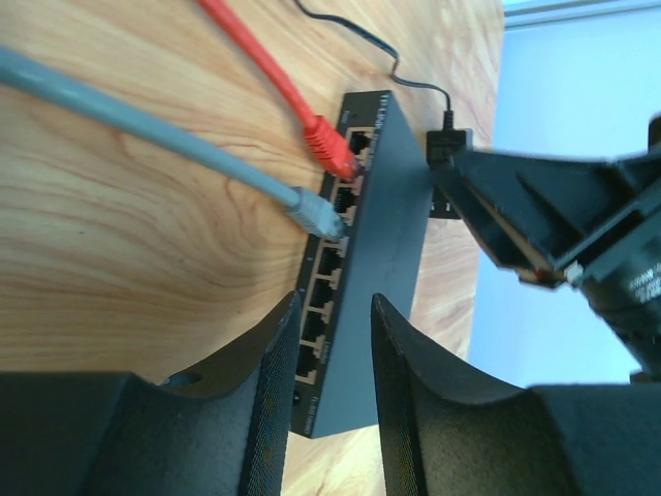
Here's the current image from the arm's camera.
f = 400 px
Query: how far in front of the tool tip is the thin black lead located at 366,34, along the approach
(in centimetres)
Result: 12.8 centimetres
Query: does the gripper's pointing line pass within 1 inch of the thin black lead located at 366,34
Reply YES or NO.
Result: NO
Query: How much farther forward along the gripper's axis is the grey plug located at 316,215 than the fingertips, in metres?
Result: 0.036 metres
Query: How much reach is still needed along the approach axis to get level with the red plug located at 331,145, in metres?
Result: 0.059 metres
